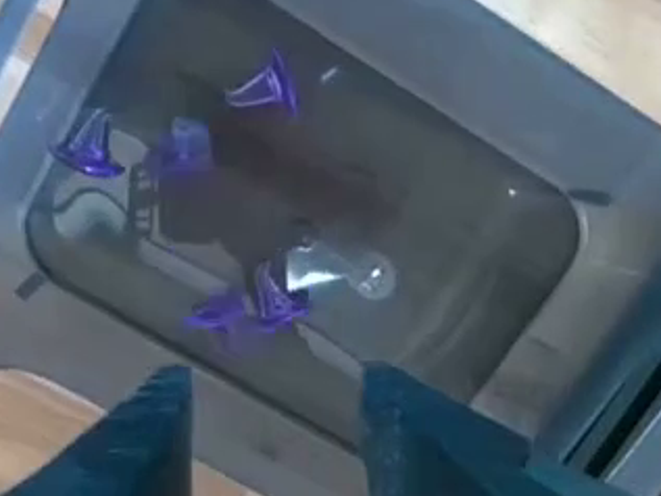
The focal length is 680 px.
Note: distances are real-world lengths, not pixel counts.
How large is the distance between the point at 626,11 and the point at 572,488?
0.703 ft

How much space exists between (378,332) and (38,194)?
0.13 meters

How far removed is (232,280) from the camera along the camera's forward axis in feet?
0.79

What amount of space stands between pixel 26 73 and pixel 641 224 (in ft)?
0.69

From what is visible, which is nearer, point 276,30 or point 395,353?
point 276,30

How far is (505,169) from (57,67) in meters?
0.16

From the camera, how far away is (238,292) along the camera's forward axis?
24.2 centimetres

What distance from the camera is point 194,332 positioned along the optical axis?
242 millimetres

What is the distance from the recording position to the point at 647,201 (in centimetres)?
23.4

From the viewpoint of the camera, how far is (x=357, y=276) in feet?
0.81

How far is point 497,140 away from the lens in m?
0.24

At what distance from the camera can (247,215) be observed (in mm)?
237

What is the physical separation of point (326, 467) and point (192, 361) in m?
0.07

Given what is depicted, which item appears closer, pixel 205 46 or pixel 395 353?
pixel 205 46

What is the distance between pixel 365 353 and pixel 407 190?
0.06 metres

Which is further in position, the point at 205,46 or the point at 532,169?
the point at 532,169

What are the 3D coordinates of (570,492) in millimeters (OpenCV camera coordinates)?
(23, 24, 69)

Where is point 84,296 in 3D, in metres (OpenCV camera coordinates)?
(-0.089, 0.018, 0.234)

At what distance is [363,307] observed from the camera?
249 millimetres

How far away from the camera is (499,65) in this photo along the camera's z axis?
0.24 m

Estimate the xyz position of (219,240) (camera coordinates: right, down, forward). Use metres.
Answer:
(-0.039, -0.003, 0.237)
